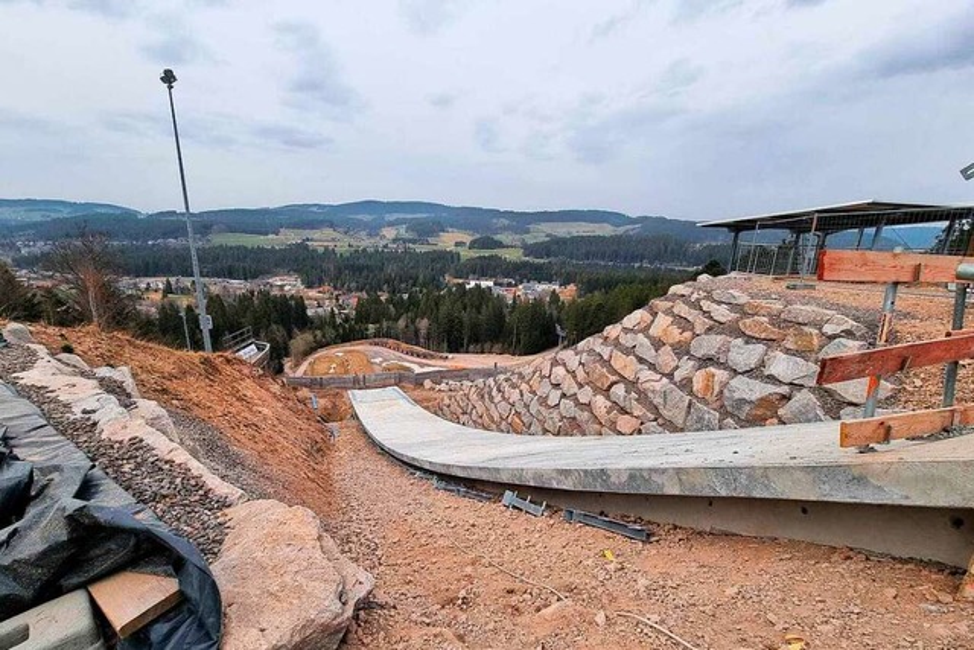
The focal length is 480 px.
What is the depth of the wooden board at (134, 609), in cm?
202.0
